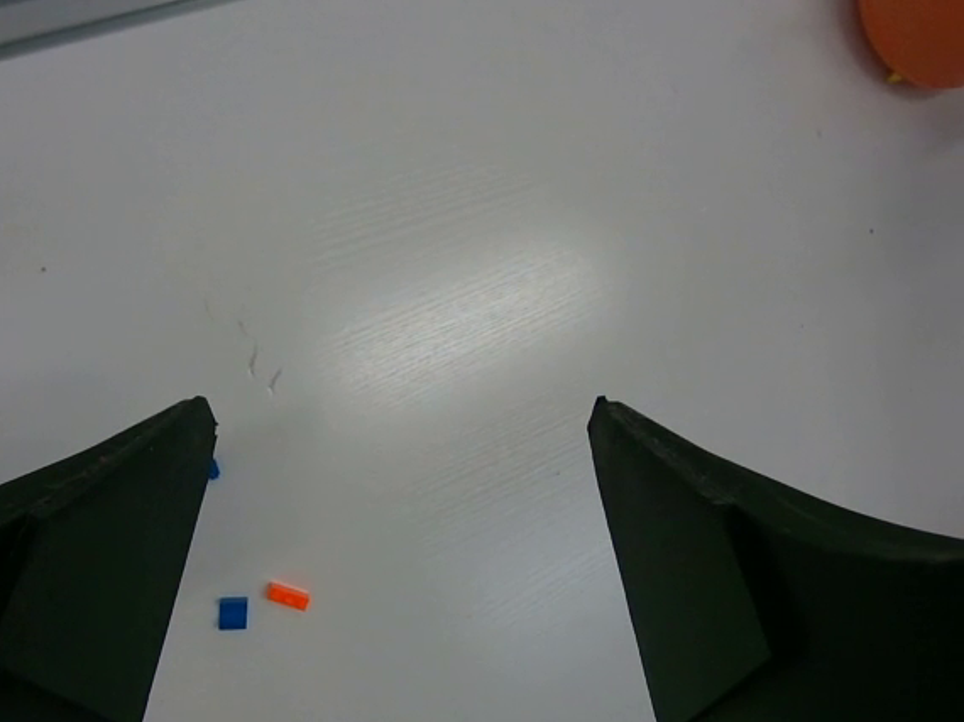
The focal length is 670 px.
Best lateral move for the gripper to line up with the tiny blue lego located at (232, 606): left.
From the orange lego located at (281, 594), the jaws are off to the right as seen in the photo.
